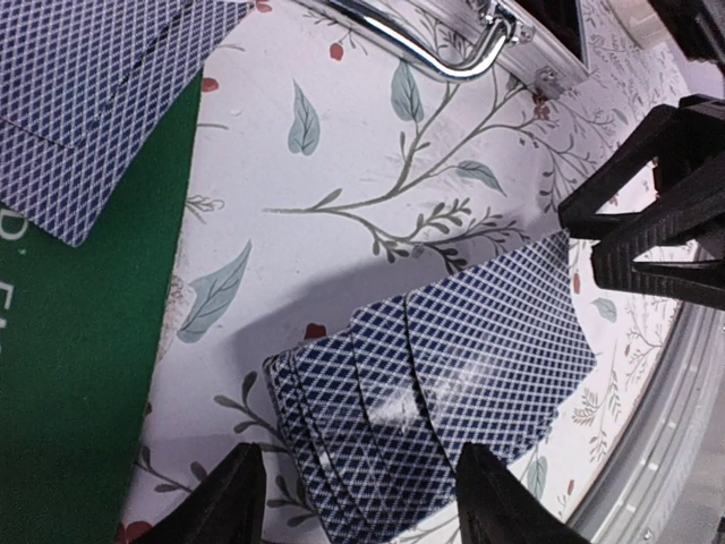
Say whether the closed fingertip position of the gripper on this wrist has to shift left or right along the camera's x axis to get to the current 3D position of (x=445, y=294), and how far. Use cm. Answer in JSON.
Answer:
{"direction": "right", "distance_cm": 2.5}

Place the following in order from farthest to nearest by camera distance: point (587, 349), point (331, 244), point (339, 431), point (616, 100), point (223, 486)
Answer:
1. point (616, 100)
2. point (587, 349)
3. point (331, 244)
4. point (339, 431)
5. point (223, 486)

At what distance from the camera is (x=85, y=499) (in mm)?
71

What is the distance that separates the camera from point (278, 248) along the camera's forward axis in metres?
0.11

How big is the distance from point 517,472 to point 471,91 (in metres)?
0.16

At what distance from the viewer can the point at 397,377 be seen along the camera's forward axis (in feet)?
0.33

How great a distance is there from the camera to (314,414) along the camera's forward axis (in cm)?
9.1

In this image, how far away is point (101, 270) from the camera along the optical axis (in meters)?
0.08

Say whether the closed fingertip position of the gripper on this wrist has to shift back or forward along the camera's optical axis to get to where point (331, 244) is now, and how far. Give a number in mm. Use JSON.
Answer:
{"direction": "forward", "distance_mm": 20}

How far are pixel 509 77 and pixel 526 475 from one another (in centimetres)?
18.6

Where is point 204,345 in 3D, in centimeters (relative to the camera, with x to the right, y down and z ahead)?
(-4.1, 2.0, 9.5)

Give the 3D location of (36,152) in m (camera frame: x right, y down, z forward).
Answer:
(-0.086, -0.031, 0.075)

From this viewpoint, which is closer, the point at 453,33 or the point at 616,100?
the point at 453,33

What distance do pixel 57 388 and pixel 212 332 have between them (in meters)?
0.05

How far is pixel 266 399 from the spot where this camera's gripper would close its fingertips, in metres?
0.03

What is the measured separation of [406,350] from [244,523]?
2.46 inches

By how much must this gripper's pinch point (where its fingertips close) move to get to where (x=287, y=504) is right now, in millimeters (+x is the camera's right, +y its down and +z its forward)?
(-21, 18, 4)

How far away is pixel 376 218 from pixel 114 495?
0.11 m

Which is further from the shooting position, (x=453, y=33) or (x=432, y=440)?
(x=453, y=33)

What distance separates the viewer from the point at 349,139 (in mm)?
121

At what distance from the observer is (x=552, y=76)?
0.514 ft

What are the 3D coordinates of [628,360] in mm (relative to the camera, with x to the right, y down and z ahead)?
(160, 56, 187)

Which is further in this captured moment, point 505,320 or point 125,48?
point 505,320

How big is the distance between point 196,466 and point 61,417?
3.9 centimetres

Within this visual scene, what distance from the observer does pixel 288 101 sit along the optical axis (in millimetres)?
114

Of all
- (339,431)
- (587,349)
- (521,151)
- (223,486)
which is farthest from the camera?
(521,151)

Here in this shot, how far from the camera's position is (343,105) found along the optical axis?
0.401 ft
